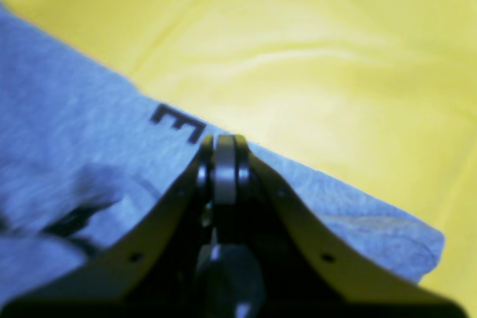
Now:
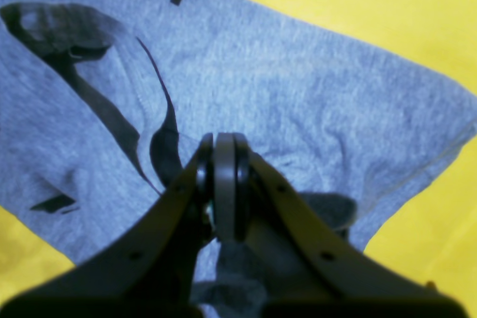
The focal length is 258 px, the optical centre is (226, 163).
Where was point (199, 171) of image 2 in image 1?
on the gripper
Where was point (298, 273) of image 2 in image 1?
on the gripper
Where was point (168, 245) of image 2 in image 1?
on the gripper
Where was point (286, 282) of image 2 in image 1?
on the gripper
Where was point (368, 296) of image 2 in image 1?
on the gripper
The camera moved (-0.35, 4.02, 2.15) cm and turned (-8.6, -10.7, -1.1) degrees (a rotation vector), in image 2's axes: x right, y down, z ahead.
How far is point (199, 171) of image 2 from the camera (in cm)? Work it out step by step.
Match in image 1: it moves with the camera, so can't triangulate
Depth by eye ≈ 9.4 cm
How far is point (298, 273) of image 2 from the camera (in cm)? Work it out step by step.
Match in image 1: it moves with the camera, so can't triangulate
Depth by eye ≈ 6.2 cm
